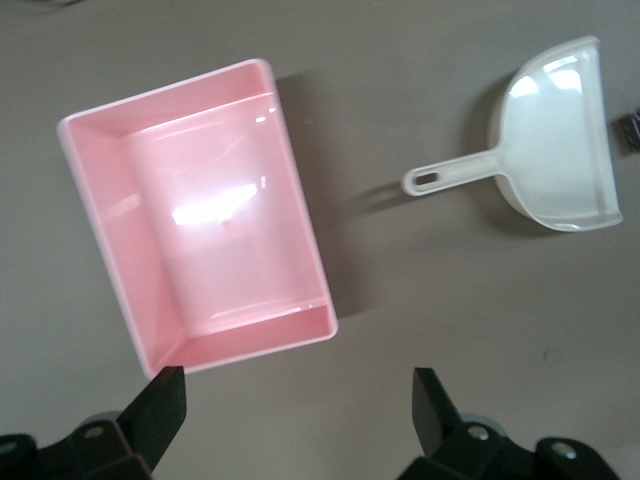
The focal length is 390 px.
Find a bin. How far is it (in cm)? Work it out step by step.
Location: (100, 210)
Opposite edges: (160, 89), (244, 358)
Size in pixels = sqrt((244 - 160)^2 + (358 - 89)^2) = 282 px
True size: about 32.2 cm
Distance = focal length * true size / size in pixels = 390 * 32.2 / 282 = 44.5 cm
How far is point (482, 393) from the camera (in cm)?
56.4
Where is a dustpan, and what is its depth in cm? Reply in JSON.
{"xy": [560, 140], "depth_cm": 50.8}
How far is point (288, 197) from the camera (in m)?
0.531
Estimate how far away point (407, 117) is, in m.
0.512
